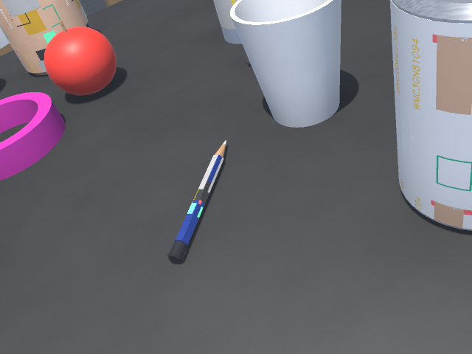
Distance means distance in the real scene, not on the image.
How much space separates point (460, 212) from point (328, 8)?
132 mm

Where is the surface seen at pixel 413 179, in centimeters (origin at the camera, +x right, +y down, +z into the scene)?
(8.4, 0.1, 22.0)

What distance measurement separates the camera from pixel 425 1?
0.536ft

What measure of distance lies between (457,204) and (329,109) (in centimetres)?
12.4

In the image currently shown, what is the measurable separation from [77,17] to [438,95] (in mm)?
430

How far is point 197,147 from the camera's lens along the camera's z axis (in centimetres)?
32.9

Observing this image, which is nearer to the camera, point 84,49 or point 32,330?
point 32,330

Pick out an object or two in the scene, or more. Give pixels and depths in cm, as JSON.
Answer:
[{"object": "pencil", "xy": [196, 208], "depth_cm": 26.9}]

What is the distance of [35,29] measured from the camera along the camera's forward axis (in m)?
0.475

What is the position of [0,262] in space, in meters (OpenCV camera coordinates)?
(-0.148, 0.053, 0.290)

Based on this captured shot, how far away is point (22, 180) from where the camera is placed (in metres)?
0.358

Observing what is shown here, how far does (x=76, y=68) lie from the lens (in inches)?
15.93

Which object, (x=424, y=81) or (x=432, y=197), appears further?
(x=432, y=197)

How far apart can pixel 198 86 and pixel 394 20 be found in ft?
0.776

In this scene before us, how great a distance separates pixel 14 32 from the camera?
0.479 meters

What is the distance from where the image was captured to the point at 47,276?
269mm

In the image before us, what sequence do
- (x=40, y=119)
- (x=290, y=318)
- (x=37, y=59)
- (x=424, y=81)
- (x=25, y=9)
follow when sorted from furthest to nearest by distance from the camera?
1. (x=37, y=59)
2. (x=25, y=9)
3. (x=40, y=119)
4. (x=290, y=318)
5. (x=424, y=81)

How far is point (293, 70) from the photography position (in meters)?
0.281
